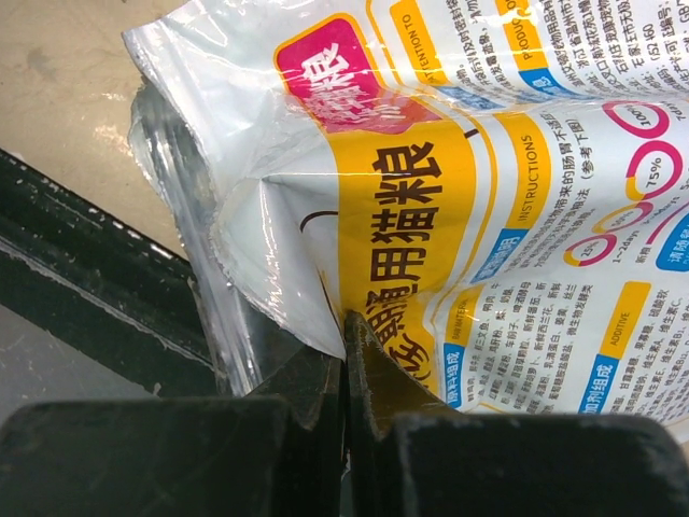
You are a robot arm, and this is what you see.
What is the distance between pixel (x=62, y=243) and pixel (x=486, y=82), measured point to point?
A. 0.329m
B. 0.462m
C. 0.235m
A. 0.329m
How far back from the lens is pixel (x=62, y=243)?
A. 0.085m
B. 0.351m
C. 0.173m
B. 0.351m
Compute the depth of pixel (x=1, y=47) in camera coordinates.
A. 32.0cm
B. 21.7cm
A. 32.0cm
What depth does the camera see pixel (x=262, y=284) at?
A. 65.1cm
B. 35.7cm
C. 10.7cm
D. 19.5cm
C. 10.7cm
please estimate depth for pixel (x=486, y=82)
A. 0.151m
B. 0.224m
A. 0.151m
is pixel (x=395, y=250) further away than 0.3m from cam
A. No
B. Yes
A. No
